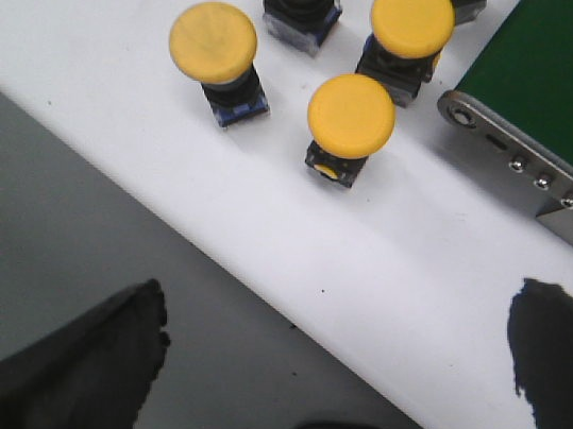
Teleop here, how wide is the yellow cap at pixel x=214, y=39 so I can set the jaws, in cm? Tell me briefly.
About 3.7 centimeters across.

